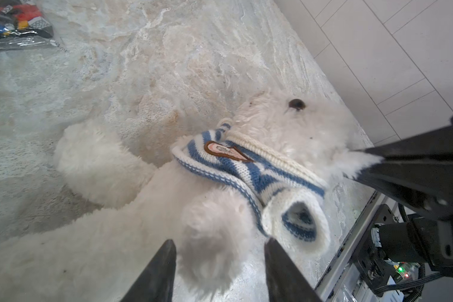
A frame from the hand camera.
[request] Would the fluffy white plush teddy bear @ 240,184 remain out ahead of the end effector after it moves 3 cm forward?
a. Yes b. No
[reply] a.
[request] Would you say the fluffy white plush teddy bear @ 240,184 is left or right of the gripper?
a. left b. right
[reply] b.
